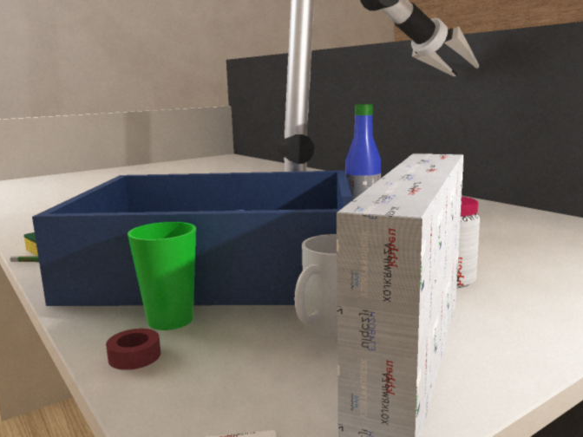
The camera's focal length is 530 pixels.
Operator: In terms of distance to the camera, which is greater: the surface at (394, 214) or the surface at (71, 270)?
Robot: the surface at (71, 270)
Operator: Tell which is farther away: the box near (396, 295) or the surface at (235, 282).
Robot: the surface at (235, 282)
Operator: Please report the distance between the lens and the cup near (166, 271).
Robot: 0.582 meters
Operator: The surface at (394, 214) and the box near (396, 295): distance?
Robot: 0.055 meters
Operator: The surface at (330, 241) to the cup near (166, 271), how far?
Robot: 0.192 meters
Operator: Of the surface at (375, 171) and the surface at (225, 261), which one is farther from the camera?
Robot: the surface at (375, 171)
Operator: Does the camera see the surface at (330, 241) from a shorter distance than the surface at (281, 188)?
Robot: yep
